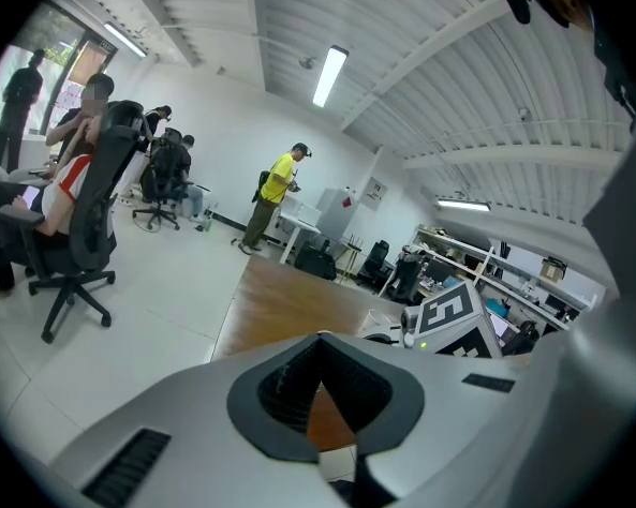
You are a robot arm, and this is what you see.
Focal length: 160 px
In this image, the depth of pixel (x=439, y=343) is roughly 102 mm.
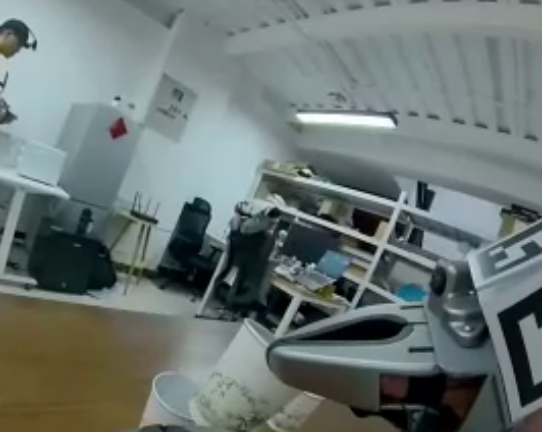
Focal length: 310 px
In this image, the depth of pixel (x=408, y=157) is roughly 3877 mm.
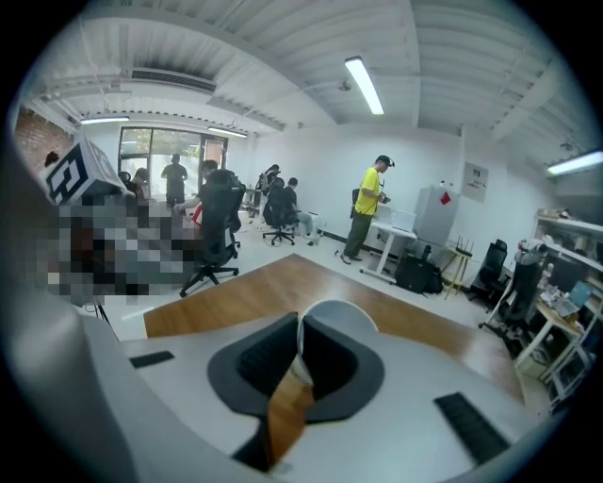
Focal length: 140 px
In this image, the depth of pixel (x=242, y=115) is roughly 2584 mm.
